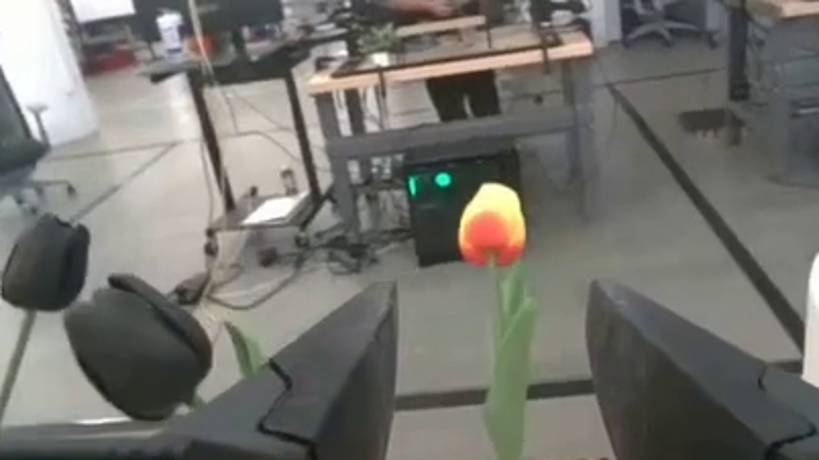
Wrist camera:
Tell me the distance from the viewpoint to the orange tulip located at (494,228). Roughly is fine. Looks like 13 inches.
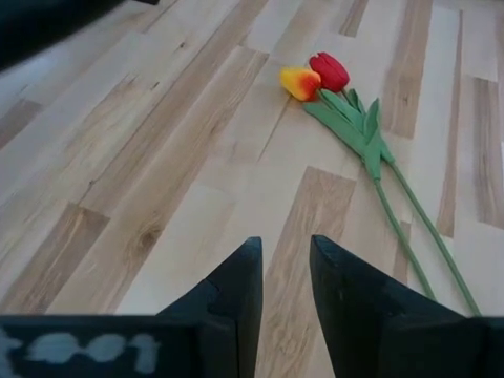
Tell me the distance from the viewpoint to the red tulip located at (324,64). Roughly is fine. Looks like 14 inches.
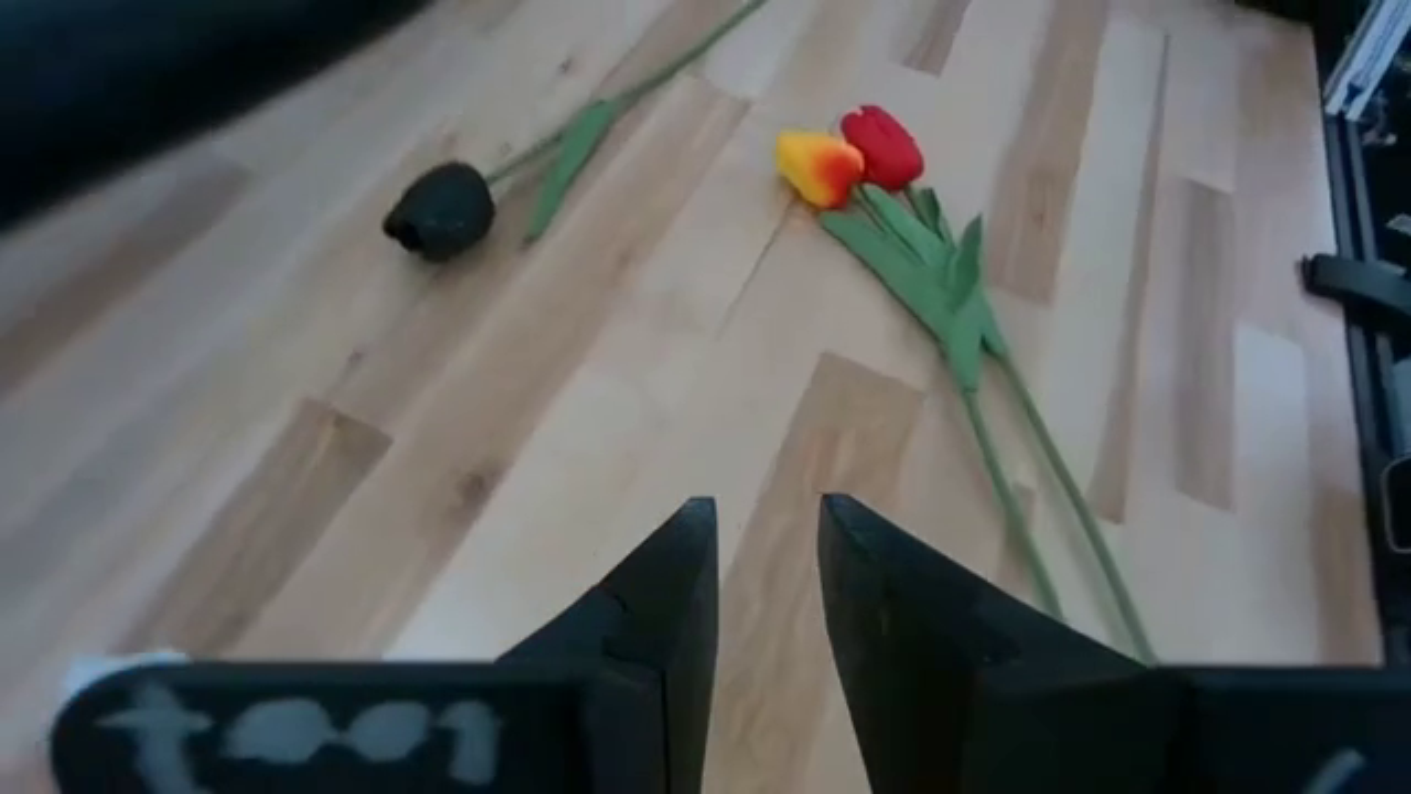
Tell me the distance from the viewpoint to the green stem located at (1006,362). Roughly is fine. Looks like 12 inches.
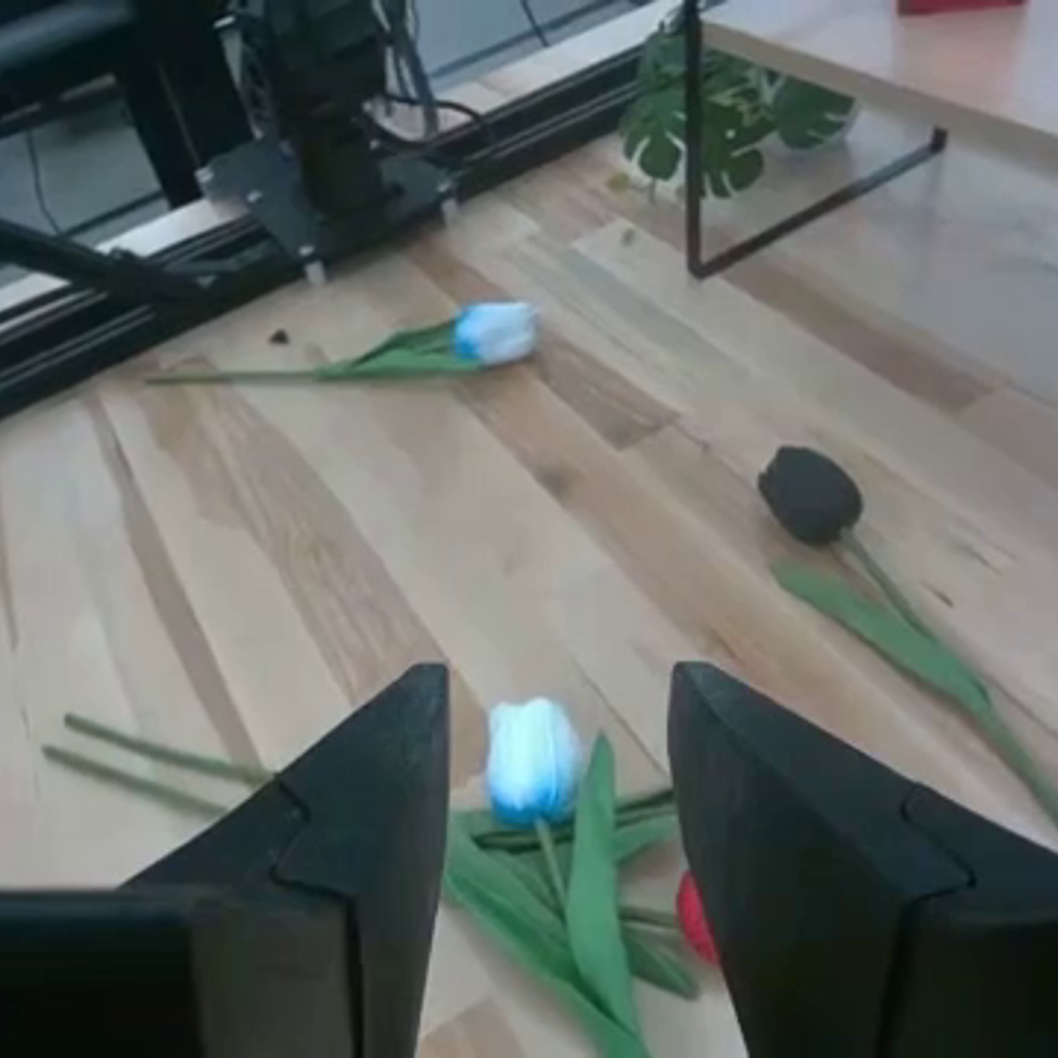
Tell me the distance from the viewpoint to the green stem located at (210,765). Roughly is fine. Looks like 16 inches.
